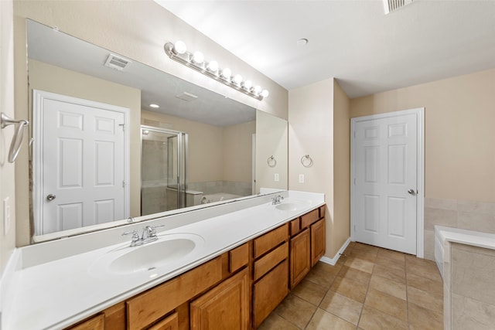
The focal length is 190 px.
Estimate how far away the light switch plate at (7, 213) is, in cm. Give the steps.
Edge pixels: (6, 196), (6, 235)
Actual span ≈ 14.1 cm
Span in pixels = 235 - 196 = 39 px
Depth = focal length · actual span / span in pixels = 190 · 14.1 / 39 = 68.7 cm
